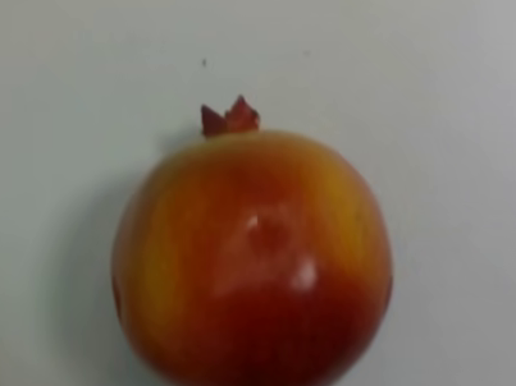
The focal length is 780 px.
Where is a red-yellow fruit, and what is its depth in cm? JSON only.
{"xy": [252, 269], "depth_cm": 18.0}
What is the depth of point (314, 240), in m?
0.181
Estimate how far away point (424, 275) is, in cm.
25.0
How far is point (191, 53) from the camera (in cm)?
24.9
